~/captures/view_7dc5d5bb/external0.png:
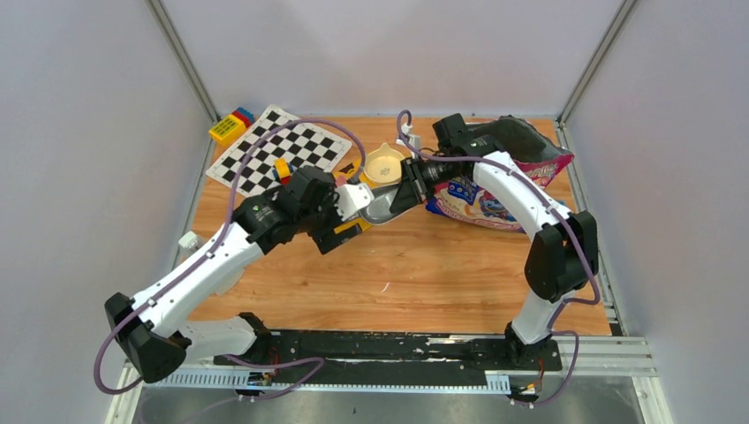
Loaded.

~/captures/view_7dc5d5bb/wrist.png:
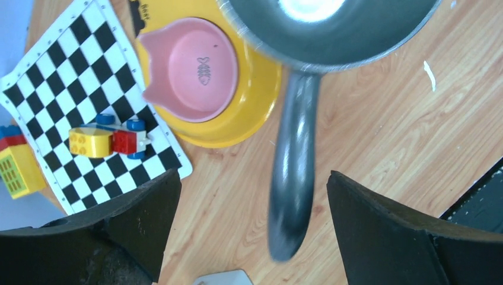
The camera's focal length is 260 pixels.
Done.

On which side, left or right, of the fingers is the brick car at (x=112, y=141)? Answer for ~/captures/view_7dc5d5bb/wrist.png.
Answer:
Left
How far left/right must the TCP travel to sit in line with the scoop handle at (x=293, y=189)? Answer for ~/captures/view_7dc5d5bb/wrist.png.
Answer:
Right 0.6 in
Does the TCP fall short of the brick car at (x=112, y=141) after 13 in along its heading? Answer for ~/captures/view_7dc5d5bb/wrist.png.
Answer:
No
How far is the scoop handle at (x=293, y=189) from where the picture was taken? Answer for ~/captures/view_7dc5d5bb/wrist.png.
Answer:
About 4.0 in
